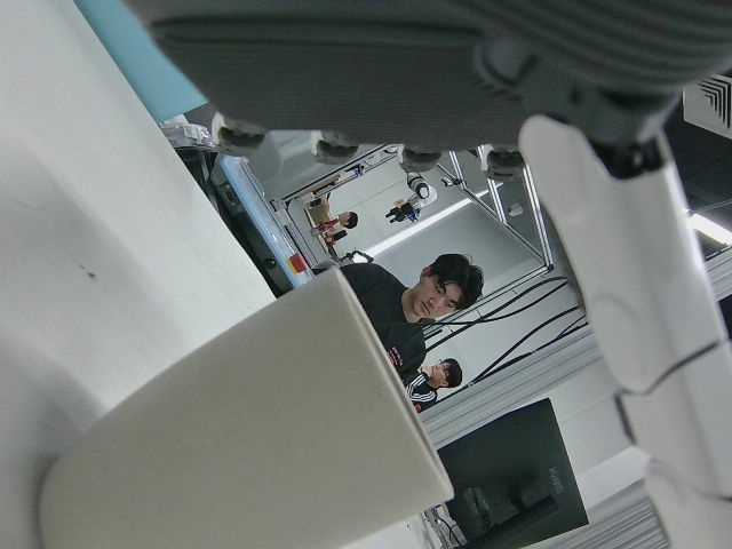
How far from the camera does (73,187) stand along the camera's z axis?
0.909ft

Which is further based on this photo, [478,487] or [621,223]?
[478,487]

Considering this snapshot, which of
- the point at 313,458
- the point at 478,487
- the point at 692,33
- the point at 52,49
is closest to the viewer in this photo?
the point at 692,33

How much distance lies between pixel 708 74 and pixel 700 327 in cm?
3.5

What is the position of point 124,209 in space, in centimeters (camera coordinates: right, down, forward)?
(-15.1, -3.9, 32.7)

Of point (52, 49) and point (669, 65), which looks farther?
point (52, 49)

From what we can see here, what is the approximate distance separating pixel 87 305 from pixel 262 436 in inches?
5.54

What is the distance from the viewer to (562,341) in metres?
0.80

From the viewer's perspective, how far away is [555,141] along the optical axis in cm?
7.7

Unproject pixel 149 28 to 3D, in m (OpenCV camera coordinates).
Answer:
(-0.033, -0.037, 0.080)

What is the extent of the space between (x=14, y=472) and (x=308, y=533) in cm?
8.8

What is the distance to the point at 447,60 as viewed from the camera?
7.9 cm

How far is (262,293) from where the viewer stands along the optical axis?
1.922ft

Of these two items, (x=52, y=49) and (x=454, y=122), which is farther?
(x=52, y=49)

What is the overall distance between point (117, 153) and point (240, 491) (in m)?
0.30

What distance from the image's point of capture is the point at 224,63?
83 mm

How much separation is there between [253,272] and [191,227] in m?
0.15

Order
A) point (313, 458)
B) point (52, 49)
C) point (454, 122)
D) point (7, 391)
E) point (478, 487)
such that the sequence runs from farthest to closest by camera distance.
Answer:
1. point (478, 487)
2. point (52, 49)
3. point (7, 391)
4. point (313, 458)
5. point (454, 122)

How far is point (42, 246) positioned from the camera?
222 millimetres

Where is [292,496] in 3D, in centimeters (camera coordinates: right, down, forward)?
(-1.9, 5.6, 13.3)

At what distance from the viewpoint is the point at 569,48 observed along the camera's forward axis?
6.3 cm

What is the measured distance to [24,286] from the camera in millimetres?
198

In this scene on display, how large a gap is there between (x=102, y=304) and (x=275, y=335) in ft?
0.46
